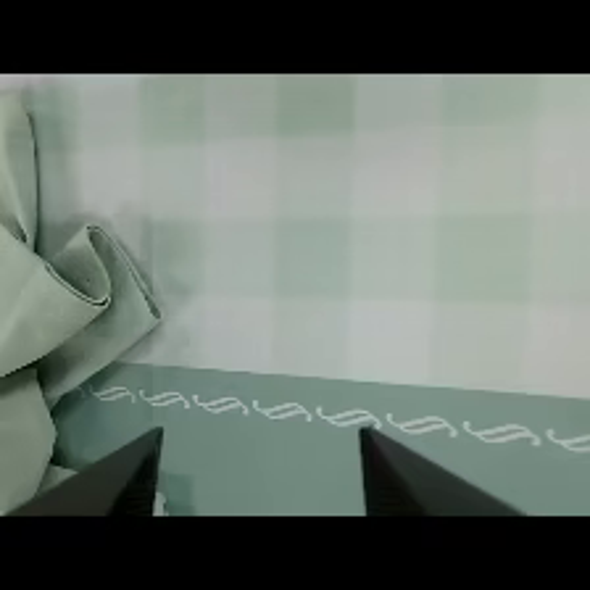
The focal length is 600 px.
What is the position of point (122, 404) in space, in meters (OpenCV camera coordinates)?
(-0.080, 0.046, 0.361)

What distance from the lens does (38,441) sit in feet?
1.19

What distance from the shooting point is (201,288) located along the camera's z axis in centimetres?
33.3

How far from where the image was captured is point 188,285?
0.34m

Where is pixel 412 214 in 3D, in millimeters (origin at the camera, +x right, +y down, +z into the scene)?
(74, -54, 287)

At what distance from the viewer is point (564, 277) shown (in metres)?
0.27

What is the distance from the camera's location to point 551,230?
0.873 ft

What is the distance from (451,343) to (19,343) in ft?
0.78

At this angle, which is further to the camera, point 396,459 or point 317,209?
point 317,209

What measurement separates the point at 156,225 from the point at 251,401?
112mm

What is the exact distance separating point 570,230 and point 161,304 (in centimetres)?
20.8

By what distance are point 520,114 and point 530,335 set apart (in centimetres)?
9.8

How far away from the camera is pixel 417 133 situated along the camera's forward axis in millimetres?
282

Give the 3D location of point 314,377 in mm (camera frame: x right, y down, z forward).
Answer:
(30, 26, 314)

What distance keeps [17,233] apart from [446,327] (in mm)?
255

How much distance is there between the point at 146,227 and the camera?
0.34 meters

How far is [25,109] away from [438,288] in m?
0.26

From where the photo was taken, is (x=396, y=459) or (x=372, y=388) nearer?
(x=396, y=459)

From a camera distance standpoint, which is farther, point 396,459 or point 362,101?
point 362,101

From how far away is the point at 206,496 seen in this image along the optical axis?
1.133 ft

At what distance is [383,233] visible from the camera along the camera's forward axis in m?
0.29
